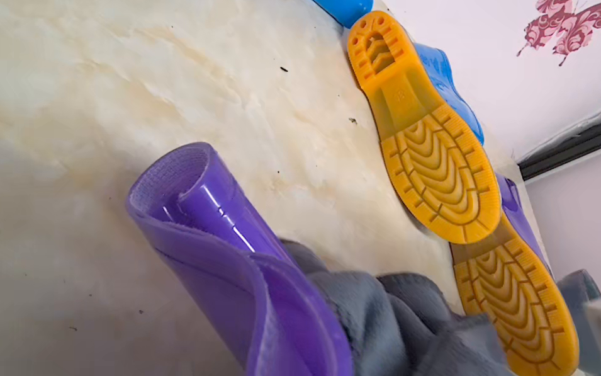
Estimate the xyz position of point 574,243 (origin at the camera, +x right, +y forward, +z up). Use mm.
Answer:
(548, 818, -102)

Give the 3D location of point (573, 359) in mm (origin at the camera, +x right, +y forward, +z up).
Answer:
(237, 357, -139)

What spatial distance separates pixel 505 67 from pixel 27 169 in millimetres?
799

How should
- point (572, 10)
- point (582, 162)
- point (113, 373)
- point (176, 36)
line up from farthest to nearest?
point (582, 162), point (572, 10), point (176, 36), point (113, 373)

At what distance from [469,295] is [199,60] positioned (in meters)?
0.330

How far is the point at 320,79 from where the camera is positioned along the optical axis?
0.389 metres

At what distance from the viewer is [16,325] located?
0.154 meters

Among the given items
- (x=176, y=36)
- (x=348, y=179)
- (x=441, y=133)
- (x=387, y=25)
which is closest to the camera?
(x=176, y=36)

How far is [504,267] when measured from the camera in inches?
15.81

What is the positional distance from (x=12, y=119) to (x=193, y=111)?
96mm

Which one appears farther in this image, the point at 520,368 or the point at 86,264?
the point at 520,368

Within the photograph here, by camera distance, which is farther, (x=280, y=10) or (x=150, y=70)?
(x=280, y=10)

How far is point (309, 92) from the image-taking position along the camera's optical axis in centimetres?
36.5

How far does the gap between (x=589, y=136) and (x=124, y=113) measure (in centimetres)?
95.3

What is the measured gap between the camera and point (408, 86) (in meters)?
0.413

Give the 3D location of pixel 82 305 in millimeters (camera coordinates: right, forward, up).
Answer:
(-86, 172, -43)

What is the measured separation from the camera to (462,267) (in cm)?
43.2

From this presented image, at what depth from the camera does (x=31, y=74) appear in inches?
7.63

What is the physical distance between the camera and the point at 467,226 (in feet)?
1.252

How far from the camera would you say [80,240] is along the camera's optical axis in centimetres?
18.1

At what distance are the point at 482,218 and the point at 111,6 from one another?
1.068ft

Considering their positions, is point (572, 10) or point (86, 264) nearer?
point (86, 264)

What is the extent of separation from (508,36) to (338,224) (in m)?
0.593
